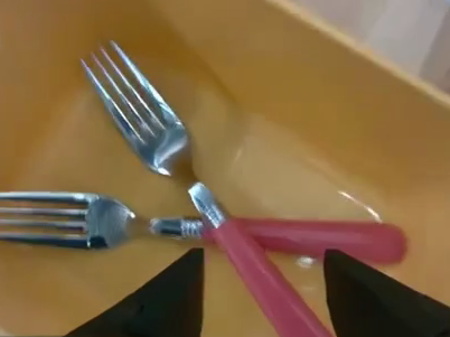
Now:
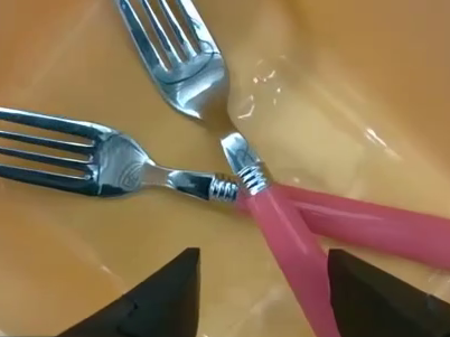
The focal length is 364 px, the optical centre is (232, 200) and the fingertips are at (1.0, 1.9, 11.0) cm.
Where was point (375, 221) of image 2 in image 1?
[317, 234]
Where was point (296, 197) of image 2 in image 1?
[250, 225]
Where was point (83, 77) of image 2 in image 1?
[78, 158]
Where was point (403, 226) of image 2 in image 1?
[340, 234]
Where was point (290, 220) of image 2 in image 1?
[248, 243]
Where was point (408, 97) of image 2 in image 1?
[324, 137]
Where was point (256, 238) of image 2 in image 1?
[225, 264]
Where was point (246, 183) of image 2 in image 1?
[210, 219]
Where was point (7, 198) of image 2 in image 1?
[25, 259]
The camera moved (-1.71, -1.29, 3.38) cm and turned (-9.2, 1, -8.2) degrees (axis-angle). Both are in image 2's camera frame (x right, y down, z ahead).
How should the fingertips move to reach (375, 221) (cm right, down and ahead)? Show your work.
In image 1: (317, 234)
Lens distortion: small
Without the rotation = (317, 234) rotated by (9.2, -1, 8.2) degrees = (308, 187)
Disparity in x = 308 - 375 = -67 px
Pixels from centre = 308 - 232 = 76 px
Depth = (focal length * move right - pixels from centre * move ahead) / disparity = (364 * (-1.71) - 76 * 3.38) / (-67) = (-622.44 - 256.88) / (-67) = -879.32 / (-67) = 13.1 cm
Right of the camera = (x - centre x) * depth / focal length = (375 - 232) * 13.1 / 364 = 5.1 cm
Down from the camera = (y - centre y) * depth / focal length = (221 - 200) * 13.1 / 364 = 0.8 cm
From the fingertips = (right, down, depth) - fingertips = (5.1, 0.8, 13.1) - (1.0, 1.9, 11.0) = (4.1, -1.1, 2.1) cm
Between the fingers? no
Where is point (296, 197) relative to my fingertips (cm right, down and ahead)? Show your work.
In image 1: (250, 225)
Lens distortion: small
Without the rotation = (250, 225) rotated by (9.2, -1, 8.2) degrees = (244, 168)
Disparity in x = 244 - 296 = -52 px
Pixels from centre = 244 - 232 = 12 px
Depth = (focal length * move right - pixels from centre * move ahead) / disparity = (364 * (-1.71) - 12 * 3.38) / (-52) = (-622.44 - 40.56) / (-52) = -663 / (-52) = 12.8 cm
Right of the camera = (x - centre x) * depth / focal length = (296 - 232) * 12.8 / 364 = 2.3 cm
Down from the camera = (y - centre y) * depth / focal length = (197 - 200) * 12.8 / 364 = -0.1 cm
From the fingertips = (right, down, depth) - fingertips = (2.3, -0.1, 12.8) - (1.0, 1.9, 11.0) = (1.3, -2.0, 1.8) cm
Between the fingers? no
